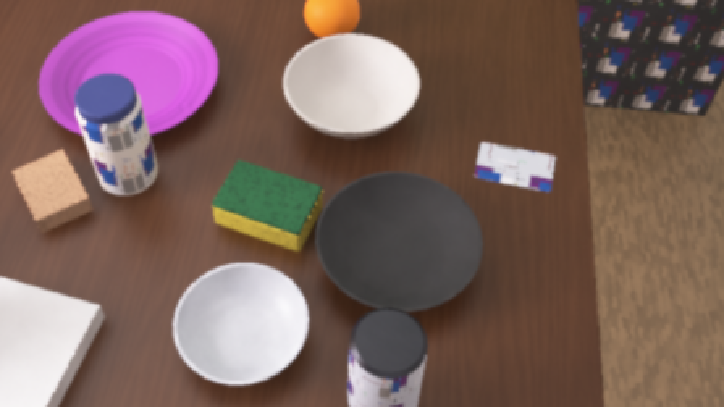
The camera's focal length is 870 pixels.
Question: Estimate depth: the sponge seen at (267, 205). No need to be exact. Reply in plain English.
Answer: From the viewpoint of this photo, the sponge seen at (267, 205) is 0.92 metres away.

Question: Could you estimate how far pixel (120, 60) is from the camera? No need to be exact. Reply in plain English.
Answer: From where the picture was taken, pixel (120, 60) is about 1.09 metres away.

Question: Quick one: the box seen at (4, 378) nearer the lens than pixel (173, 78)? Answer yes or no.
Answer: Yes

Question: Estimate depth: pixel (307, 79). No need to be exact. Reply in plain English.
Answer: The depth of pixel (307, 79) is 1.05 metres.

